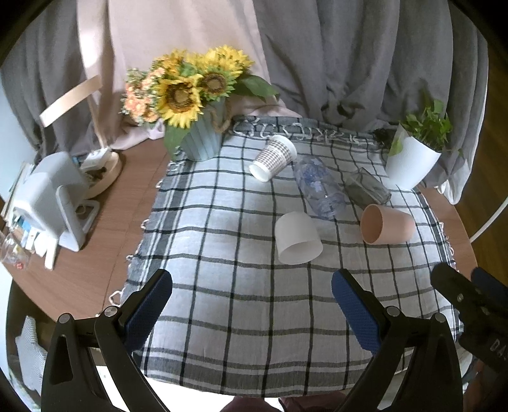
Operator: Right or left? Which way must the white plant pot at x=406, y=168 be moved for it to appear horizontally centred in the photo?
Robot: Left.
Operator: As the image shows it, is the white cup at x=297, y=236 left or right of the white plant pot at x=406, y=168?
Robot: Left.
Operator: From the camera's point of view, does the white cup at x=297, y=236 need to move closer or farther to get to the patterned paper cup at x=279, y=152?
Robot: Farther.
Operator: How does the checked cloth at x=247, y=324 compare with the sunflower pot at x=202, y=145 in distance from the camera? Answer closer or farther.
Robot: Closer.
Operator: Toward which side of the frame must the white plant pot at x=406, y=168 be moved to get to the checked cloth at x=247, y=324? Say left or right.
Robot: Left.
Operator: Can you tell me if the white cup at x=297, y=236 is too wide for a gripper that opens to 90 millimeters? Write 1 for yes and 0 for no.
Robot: 0
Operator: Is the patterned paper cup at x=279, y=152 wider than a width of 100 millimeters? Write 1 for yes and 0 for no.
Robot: 0
